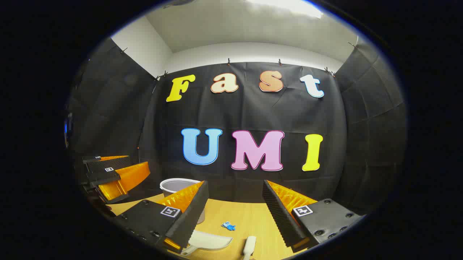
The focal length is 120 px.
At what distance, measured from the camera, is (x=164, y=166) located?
0.82 m

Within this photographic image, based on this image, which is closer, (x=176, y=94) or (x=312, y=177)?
(x=312, y=177)

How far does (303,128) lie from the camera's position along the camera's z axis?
0.69 metres

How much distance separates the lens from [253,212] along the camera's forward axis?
0.54 meters

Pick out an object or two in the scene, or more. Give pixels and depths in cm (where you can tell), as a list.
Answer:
- grey ribbed garbage bin [174, 185]: 48.8 cm
- desktop [250, 216]: 48.4 cm
- pale broom [250, 246]
- white dustpan [209, 241]

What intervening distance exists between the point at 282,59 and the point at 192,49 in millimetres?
1233

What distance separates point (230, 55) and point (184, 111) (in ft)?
2.85

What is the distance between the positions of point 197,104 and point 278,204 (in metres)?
0.90

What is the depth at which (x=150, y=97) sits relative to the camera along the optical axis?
3.117ft

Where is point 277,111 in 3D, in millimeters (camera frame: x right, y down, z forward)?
(308, -169, 736)

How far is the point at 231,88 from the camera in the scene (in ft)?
2.72

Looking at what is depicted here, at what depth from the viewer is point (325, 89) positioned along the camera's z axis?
2.247 ft

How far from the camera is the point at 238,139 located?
0.76 meters

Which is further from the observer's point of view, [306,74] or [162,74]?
[162,74]

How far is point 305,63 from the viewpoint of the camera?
829mm

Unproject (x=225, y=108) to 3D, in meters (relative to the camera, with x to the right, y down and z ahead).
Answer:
(-0.050, -0.191, 0.809)

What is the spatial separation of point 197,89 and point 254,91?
1.556ft
